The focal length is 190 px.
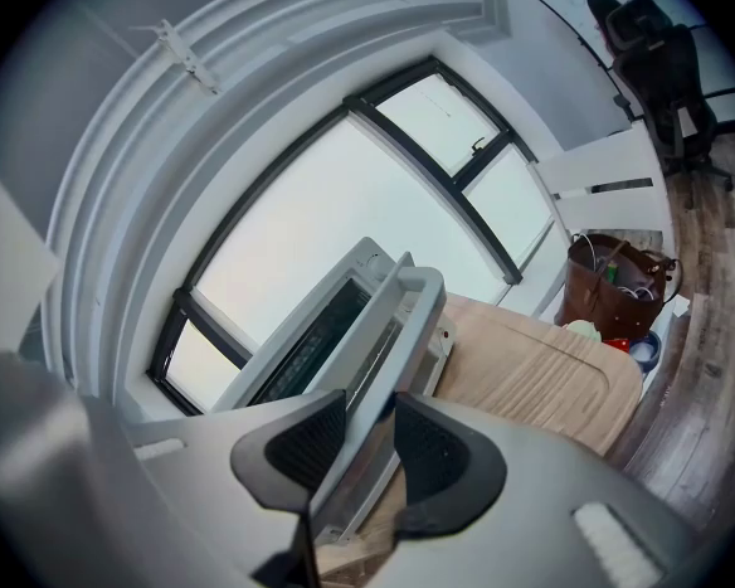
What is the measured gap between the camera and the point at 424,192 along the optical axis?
3.638ft

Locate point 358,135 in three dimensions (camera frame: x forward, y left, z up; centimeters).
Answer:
(102.8, 6.4, 103.2)

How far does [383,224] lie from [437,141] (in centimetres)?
71.2

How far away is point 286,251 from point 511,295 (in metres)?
1.53

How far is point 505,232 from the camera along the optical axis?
3.831ft

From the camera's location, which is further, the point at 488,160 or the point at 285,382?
the point at 488,160

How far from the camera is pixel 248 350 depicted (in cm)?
111.6

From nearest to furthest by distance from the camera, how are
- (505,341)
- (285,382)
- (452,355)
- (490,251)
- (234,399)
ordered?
(234,399) < (285,382) < (505,341) < (452,355) < (490,251)

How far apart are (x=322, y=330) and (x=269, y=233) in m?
1.05

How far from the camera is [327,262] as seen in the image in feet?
3.64

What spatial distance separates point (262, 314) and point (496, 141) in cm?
206.4

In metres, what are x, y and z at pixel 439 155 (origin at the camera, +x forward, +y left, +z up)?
(1.050, -0.474, 0.919)

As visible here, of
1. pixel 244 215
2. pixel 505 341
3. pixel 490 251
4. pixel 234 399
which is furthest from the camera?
pixel 490 251

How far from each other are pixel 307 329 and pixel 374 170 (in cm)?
117.3

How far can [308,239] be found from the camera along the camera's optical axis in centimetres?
108.4

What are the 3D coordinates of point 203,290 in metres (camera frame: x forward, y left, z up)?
(1.055, 1.114, 0.031)

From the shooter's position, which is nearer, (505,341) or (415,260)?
(505,341)

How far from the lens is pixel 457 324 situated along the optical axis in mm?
399

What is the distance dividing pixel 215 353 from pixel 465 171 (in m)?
2.11

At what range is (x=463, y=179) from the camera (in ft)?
3.46

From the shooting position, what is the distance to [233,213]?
0.98 metres

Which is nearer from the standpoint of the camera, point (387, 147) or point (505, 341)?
point (505, 341)

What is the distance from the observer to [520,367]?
213mm
